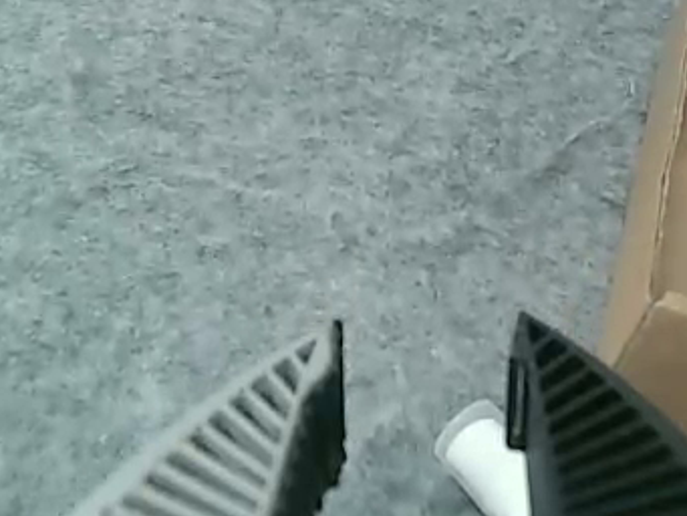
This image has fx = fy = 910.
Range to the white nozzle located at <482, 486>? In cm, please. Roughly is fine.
The depth is 22 cm.
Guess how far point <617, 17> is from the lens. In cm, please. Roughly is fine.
It's 35 cm away.
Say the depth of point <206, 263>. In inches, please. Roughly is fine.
I'd estimate 10 in.
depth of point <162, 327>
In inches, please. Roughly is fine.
Maybe 10 in.
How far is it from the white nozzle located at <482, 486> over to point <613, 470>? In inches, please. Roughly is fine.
About 5 in.
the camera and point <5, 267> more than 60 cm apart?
No
